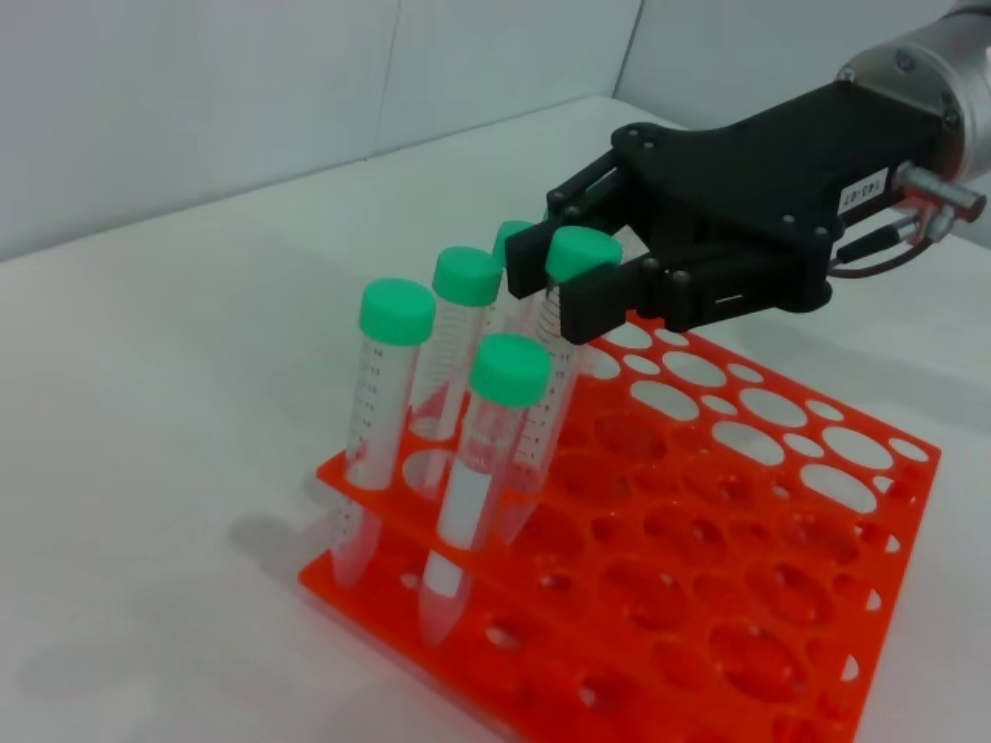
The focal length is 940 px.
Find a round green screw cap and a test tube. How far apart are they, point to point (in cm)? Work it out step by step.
Round green screw cap: at (397, 305), depth ≈ 24.7 cm
Test tube: at (511, 372), depth ≈ 23.9 cm
Difference in the image plane ≈ 3.5 cm
Depth difference = 24.7 - 23.9 = 0.8 cm
Total distance = √(difference in the image plane² + depth difference²) = √(3.5² + 0.8²) = 3.6 cm
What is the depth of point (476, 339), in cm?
29.1
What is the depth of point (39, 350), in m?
0.37
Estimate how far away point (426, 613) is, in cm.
28.6
